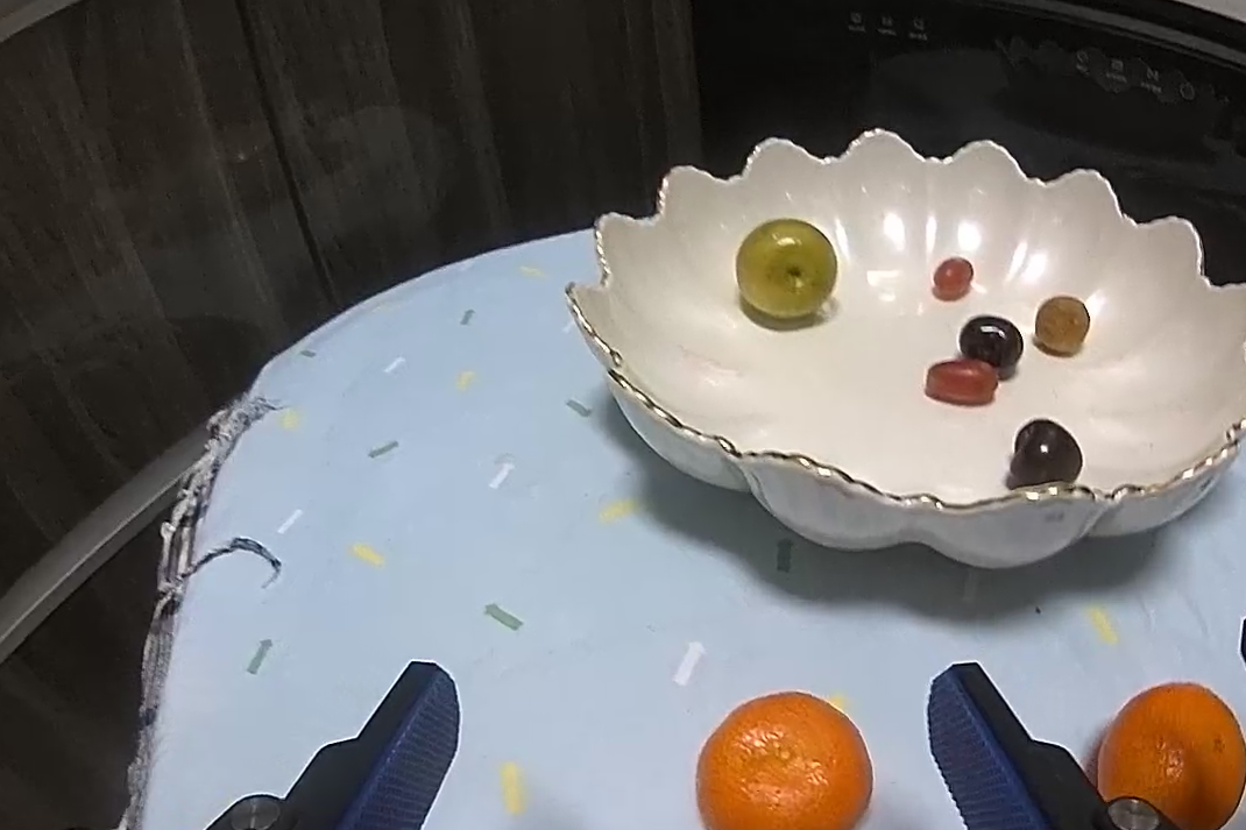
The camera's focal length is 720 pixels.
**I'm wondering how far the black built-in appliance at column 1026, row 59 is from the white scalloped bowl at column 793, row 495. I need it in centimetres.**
46.5 cm

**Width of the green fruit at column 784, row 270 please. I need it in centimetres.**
4.8 cm

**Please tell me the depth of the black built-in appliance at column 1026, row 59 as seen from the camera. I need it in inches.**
17.0 in

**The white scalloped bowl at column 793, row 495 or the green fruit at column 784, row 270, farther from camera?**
the green fruit

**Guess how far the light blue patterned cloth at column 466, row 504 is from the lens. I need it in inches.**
10.8 in

